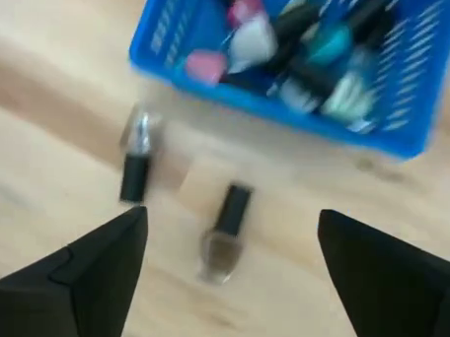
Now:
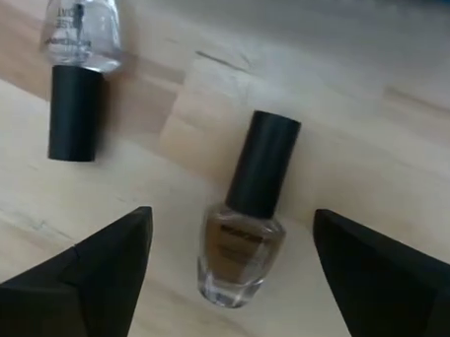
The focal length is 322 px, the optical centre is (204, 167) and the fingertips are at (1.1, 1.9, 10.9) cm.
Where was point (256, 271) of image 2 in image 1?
[229, 264]
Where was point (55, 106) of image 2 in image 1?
[126, 173]
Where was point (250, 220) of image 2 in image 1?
[227, 237]
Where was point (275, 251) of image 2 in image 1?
[239, 255]
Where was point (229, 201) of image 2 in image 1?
[217, 226]
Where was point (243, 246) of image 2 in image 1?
[222, 250]
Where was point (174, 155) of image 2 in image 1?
[186, 201]
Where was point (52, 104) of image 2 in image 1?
[124, 172]
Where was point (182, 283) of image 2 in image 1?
[186, 274]
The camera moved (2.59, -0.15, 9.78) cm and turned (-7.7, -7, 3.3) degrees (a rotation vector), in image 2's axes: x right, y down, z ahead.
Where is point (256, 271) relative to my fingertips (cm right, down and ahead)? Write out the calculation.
Match in image 1: (229, 264)
Lens distortion: small
With the camera's turn undone = (229, 264) rotated by (7.7, 7, -3.3) degrees = (272, 217)
Shift in y = 217 - 271 = -54 px
Pixels from centre = 217 - 167 = 50 px
Depth = (focal length * move down - pixels from centre * move ahead) / shift = (322 * (-0.15) - 50 * 9.78) / (-54) = (-48.3 - 489) / (-54) = -537.3 / (-54) = 9.9 cm
Right of the camera = (x - centre x) * depth / focal length = (256 - 204) * 9.9 / 322 = 1.6 cm
Down from the camera = (y - centre y) * depth / focal length = (271 - 167) * 9.9 / 322 = 3.2 cm
From the fingertips = (right, down, depth) - fingertips = (1.6, 3.2, 9.9) - (1.1, 1.9, 10.9) = (0.5, 1.3, -1.0) cm
Would closing now pinch that exact spot? yes
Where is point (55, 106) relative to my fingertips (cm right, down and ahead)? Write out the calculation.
Match in image 1: (126, 173)
Lens distortion: small
With the camera's turn undone = (126, 173) rotated by (7.7, 7, -3.3) degrees = (166, 133)
Shift in x = 166 - 55 = 111 px
Pixels from centre = 166 - 204 = -38 px
Depth = (focal length * move right - pixels from centre * move ahead) / shift = (322 * 2.59 - (-38) * 9.78) / 111 = (833.98 - (-371.64)) / 111 = 1205.62 / 111 = 10.9 cm
Right of the camera = (x - centre x) * depth / focal length = (55 - 204) * 10.9 / 322 = -5.0 cm
Down from the camera = (y - centre y) * depth / focal length = (106 - 167) * 10.9 / 322 = -2.1 cm
From the fingertips = (right, down, depth) - fingertips = (-5.0, -2.1, 10.9) - (1.1, 1.9, 10.9) = (-6.1, -4.0, 0.0) cm
Would closing now pinch that exact spot? no
